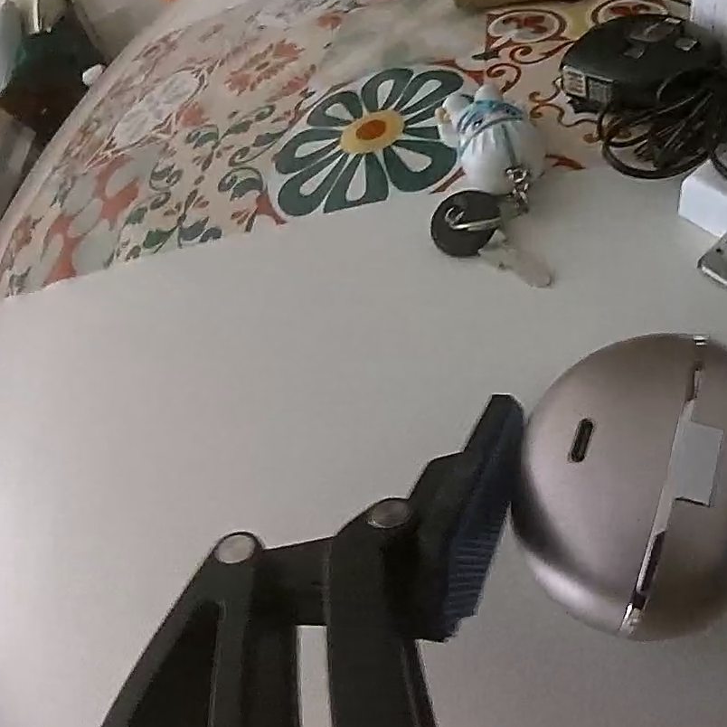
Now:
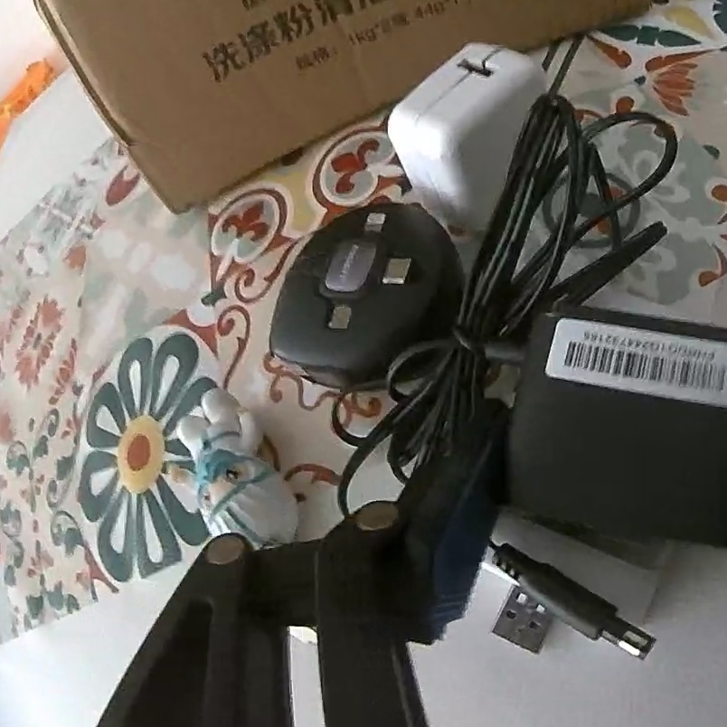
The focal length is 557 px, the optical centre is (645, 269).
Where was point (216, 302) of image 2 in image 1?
[488, 59]
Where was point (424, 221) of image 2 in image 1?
[702, 32]
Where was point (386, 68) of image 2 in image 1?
out of view
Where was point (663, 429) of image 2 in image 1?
out of view
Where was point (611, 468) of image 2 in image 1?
out of view
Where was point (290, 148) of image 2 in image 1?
out of view
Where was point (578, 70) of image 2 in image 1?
out of view
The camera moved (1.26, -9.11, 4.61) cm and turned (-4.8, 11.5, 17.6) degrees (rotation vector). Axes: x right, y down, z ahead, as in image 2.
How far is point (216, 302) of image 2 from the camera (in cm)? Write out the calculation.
In image 1: (488, 59)
Lens distortion: too large to triangulate
Estimated depth ~ 15.6 cm
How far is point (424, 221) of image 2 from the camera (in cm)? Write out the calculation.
In image 1: (702, 32)
Lens distortion: too large to triangulate
Estimated depth ~ 14.4 cm
